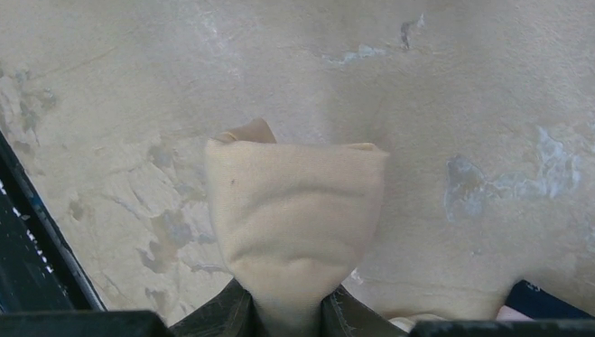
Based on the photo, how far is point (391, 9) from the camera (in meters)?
0.180

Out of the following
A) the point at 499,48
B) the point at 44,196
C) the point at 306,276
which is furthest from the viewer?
the point at 44,196

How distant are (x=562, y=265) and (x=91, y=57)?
0.276 m

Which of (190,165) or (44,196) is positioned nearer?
(190,165)

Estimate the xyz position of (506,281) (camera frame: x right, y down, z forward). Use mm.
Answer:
(102, 55, 190)

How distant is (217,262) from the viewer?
237 millimetres

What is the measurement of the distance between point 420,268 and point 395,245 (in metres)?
0.017

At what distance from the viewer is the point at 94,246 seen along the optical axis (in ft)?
0.864

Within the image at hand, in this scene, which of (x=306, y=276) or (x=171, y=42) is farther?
(x=171, y=42)

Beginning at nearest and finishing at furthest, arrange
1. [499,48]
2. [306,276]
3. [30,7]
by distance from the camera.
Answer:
1. [306,276]
2. [499,48]
3. [30,7]

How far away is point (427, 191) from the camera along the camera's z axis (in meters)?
0.192

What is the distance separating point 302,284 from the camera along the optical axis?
0.105 metres

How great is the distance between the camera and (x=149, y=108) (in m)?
0.228

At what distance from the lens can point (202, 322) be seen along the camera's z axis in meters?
0.083

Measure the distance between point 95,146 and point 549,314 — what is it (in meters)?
0.263

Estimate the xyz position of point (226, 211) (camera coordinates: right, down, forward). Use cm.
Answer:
(-2.0, 1.2, 10.8)

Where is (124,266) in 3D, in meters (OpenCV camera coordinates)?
(-0.116, 0.066, 0.260)

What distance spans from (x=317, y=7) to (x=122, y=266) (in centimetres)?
20.4

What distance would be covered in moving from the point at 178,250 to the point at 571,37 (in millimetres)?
231

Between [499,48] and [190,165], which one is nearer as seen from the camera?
[499,48]

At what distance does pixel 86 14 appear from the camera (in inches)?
8.95

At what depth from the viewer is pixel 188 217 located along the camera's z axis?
0.775ft

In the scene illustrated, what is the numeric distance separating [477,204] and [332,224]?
10.9cm
